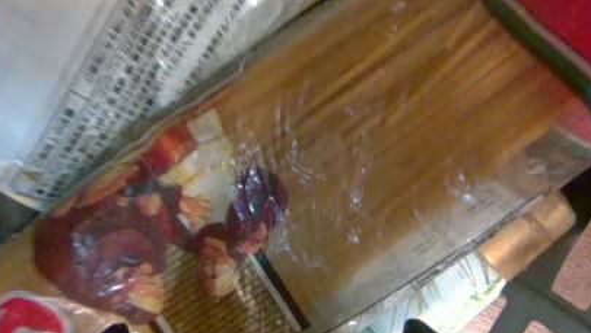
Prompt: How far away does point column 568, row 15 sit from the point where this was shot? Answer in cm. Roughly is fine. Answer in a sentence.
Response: The camera sees point column 568, row 15 at a depth of 11 cm.

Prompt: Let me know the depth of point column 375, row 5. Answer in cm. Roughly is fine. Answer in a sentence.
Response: Looking through the camera, point column 375, row 5 is about 11 cm away.

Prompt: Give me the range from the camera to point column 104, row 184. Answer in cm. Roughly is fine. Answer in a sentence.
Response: By my estimate, point column 104, row 184 is 11 cm from the camera.

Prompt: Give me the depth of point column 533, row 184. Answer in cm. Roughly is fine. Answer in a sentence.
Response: From the lens, point column 533, row 184 is about 11 cm away.

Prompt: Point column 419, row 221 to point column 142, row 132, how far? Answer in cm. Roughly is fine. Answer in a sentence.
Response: In the real scene, point column 419, row 221 and point column 142, row 132 are separated by 7 cm, point to point.

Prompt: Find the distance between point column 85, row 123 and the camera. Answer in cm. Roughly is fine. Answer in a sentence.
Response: Point column 85, row 123 has a depth from the camera of 11 cm.

